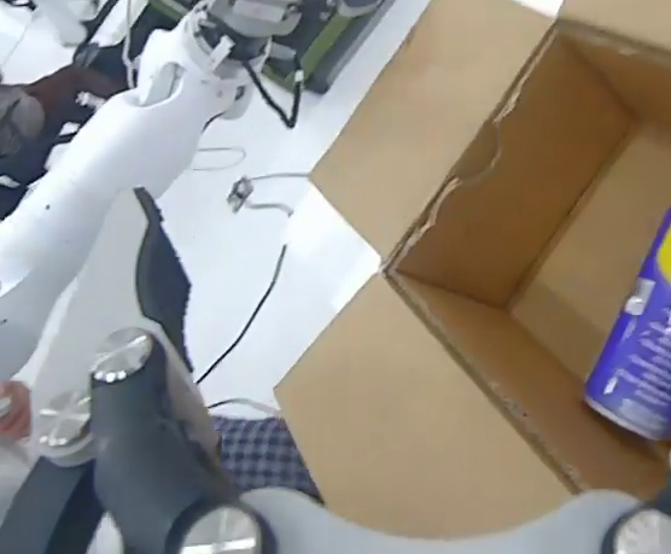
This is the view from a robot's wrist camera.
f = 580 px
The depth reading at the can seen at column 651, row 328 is 0.346 m.
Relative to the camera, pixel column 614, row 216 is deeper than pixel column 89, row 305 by 0.370 m.
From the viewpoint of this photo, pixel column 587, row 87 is 0.415 m away.
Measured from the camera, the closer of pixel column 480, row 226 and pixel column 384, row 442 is pixel column 384, row 442.
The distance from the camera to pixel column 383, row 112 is 0.480 m.
